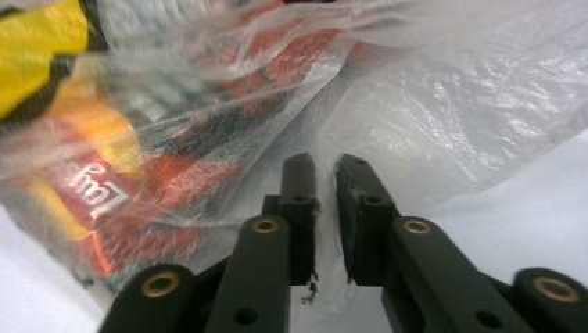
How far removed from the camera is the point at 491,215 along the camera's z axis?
0.14 meters

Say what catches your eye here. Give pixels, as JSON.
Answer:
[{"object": "red snack packet", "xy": [131, 201]}, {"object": "clear plastic bag", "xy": [444, 118]}]

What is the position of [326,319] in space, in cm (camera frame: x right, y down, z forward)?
(1.2, 5.4, 10.6)

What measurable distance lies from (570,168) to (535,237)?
0.04 m

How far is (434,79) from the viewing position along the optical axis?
0.14 m

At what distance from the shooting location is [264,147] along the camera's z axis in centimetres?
13.0

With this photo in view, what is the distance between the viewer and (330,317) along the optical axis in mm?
107

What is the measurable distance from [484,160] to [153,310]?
0.420ft

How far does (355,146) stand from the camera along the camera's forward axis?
13.0 cm

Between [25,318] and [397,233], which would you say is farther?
[25,318]

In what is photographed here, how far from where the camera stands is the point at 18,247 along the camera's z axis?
14.8 cm

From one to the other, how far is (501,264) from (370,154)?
0.08 meters

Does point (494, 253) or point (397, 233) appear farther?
point (494, 253)

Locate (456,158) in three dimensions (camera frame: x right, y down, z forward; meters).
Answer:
(0.067, -0.003, 0.123)

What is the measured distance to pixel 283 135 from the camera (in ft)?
0.43

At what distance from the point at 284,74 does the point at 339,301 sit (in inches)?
4.06

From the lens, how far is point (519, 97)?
13.3cm
